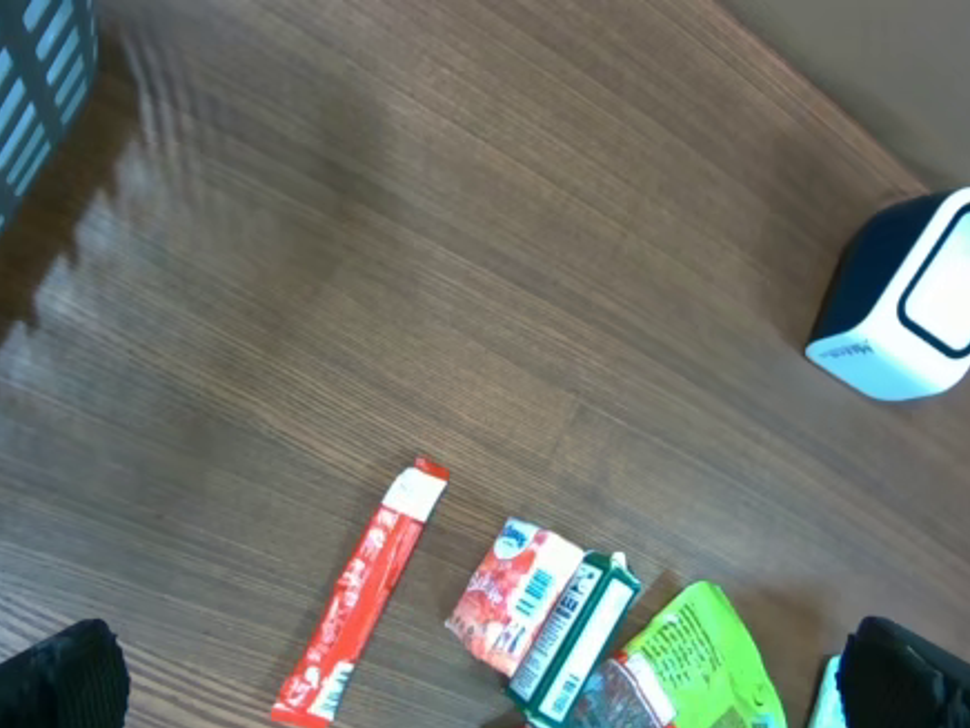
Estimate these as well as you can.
Asked to hand over the left-hand one of the two as seen in the picture, which would you give, the snack packet at (532,559) or the long red packet at (310,697)?
=> the long red packet
After mirroring the image horizontally, which of the two has the smaller x coordinate, the long red packet at (310,697) or the snack packet at (532,559)?
=> the snack packet
